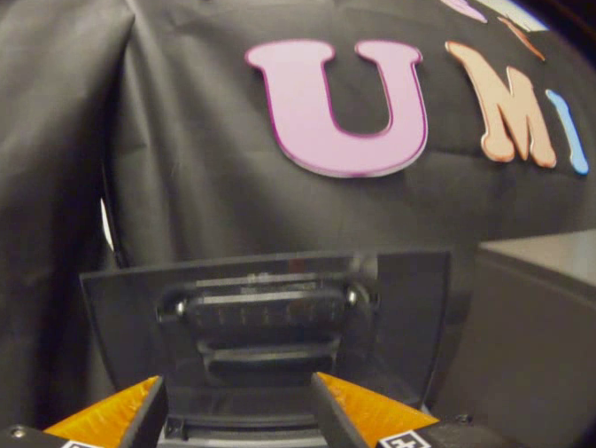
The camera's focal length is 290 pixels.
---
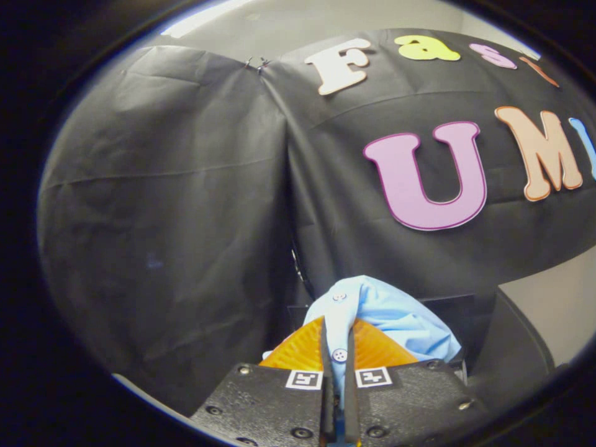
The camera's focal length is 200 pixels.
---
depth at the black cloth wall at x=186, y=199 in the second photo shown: 40 cm.
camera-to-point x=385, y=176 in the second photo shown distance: 49 cm.
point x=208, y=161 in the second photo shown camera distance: 46 cm.
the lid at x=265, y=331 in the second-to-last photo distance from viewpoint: 25 cm.
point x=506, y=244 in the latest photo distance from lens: 31 cm.
